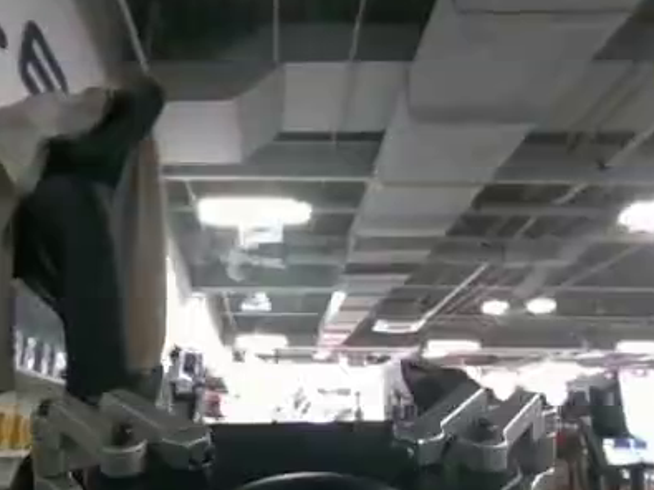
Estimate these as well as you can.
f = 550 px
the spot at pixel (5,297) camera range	365 mm.
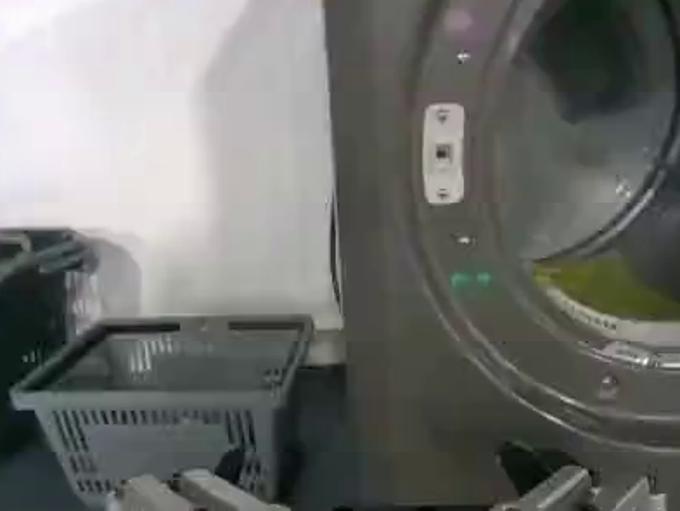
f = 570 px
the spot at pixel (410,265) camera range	21 mm.
